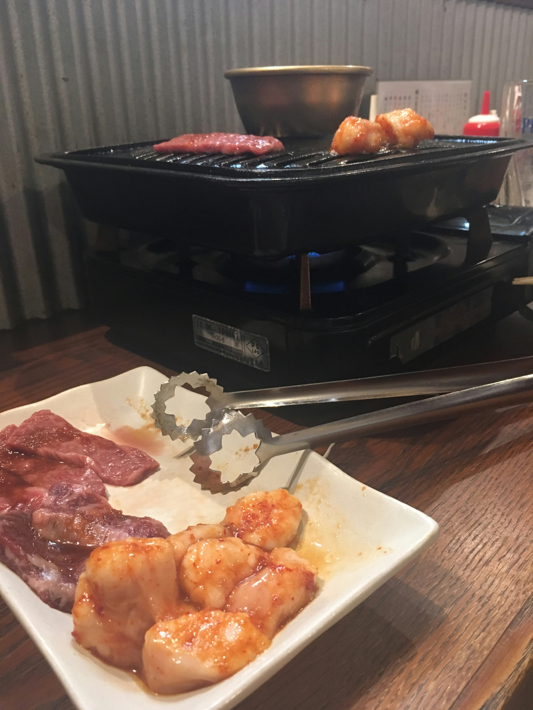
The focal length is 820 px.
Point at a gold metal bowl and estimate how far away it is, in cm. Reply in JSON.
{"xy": [296, 98], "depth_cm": 66.3}
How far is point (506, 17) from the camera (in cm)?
121.4
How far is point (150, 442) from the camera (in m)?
0.54
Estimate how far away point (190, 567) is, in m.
0.40
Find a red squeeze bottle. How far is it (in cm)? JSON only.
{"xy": [483, 120], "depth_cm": 106.5}
